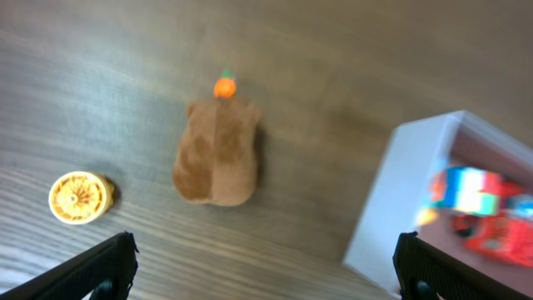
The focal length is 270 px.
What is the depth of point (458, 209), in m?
0.308
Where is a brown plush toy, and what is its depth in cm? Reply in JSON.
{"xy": [215, 165], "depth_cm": 22.2}
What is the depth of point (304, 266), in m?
0.317
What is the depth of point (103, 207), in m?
0.262
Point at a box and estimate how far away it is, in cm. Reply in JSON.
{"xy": [448, 136], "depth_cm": 26.8}
